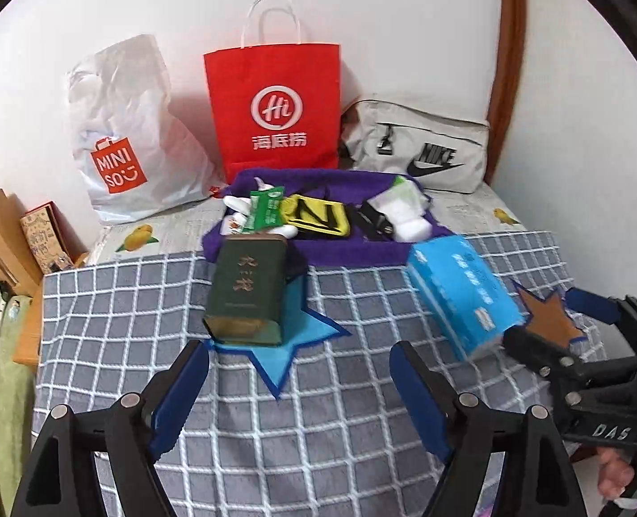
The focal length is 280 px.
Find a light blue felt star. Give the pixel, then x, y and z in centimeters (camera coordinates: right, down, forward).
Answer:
(290,349), at (-3.0, 10.1, 29.2)

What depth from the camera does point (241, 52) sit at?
34.0 centimetres

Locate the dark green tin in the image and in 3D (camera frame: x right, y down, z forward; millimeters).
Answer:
[248,291], at (-71, 34, 270)

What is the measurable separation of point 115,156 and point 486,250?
62.7cm

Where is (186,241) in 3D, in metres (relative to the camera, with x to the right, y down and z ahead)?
(-0.214, -0.030, 0.410)

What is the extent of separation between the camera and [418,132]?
0.48 m

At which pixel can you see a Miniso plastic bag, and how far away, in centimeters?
[124,139], 30.9 centimeters

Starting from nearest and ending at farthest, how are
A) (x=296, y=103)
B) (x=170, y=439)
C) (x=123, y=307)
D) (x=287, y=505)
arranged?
(x=170, y=439), (x=287, y=505), (x=123, y=307), (x=296, y=103)

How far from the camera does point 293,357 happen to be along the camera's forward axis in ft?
0.94

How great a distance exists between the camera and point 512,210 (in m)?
0.66

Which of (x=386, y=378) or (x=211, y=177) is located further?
(x=211, y=177)

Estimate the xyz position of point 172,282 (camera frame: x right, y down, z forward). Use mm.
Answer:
(-198, 31, 335)

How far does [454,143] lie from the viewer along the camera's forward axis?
0.50 m

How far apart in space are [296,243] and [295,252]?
1.1 centimetres

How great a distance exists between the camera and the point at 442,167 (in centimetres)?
50.9

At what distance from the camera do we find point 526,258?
0.41 meters

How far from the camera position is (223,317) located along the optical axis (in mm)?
248

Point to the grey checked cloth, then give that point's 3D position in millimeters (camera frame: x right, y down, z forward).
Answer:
(303, 429), at (-12, 165, 229)

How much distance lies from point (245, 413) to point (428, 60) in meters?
0.77

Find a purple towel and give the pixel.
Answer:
[348,255]

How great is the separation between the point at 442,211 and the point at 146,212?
562mm

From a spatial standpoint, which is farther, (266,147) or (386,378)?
(266,147)
